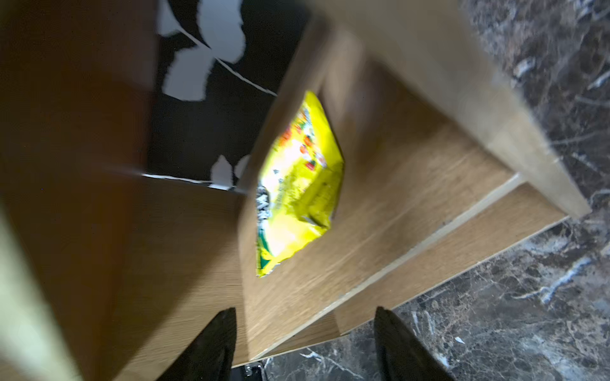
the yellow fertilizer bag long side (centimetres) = 14
